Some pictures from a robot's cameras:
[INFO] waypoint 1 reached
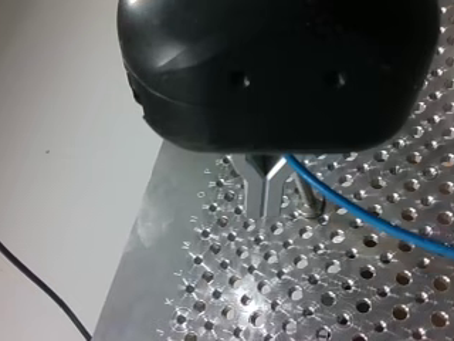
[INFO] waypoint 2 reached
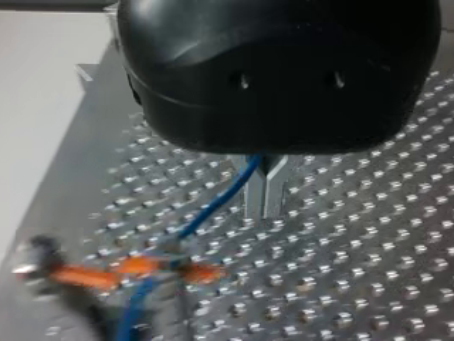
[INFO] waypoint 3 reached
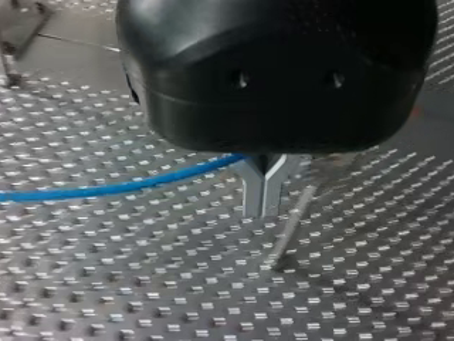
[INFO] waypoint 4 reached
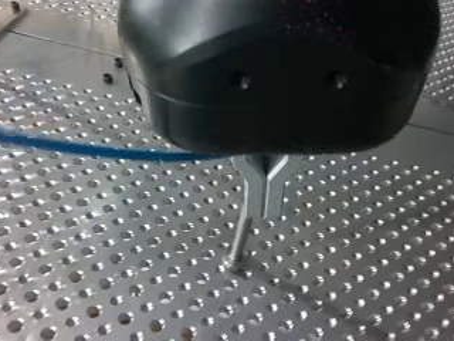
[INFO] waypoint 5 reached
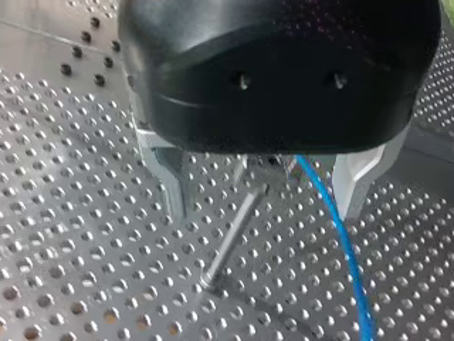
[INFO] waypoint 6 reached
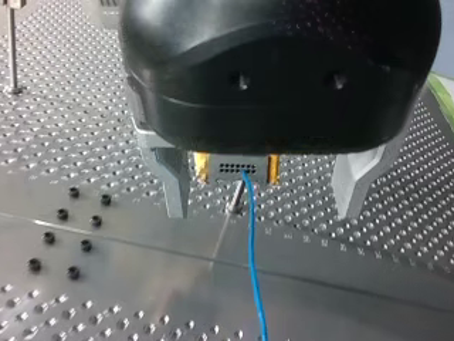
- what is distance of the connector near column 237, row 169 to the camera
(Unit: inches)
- Its depth is about 12.7 in.
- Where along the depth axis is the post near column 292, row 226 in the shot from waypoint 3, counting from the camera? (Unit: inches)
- 12.1 in, roughly.
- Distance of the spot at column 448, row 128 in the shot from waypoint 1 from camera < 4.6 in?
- No
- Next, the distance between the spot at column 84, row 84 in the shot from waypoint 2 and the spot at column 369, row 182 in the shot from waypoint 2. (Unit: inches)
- Just about 11.0 in.
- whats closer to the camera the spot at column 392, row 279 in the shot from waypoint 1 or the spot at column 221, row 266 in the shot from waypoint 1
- The spot at column 392, row 279 in the shot from waypoint 1 is closer to the camera.
